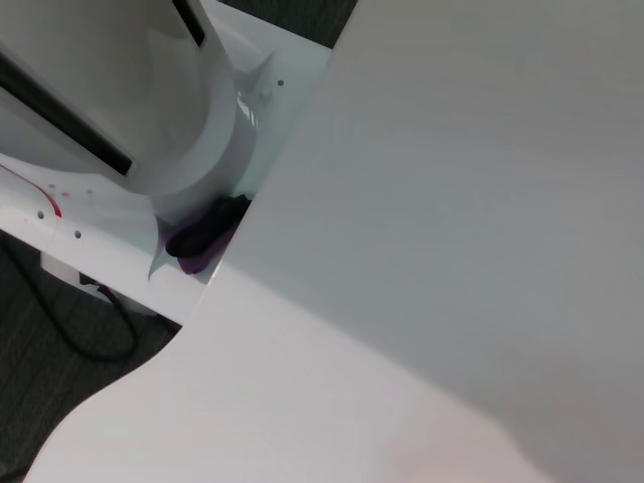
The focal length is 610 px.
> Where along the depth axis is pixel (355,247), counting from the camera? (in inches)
Somewhere near 8.3 inches.
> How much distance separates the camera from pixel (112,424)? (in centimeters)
Approximately 20.8 centimeters.
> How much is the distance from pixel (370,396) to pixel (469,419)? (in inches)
About 1.3 inches.
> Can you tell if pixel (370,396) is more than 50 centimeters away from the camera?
no
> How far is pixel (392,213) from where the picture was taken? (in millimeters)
It's roughly 213 millimeters from the lens.
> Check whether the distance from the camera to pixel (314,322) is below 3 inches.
no
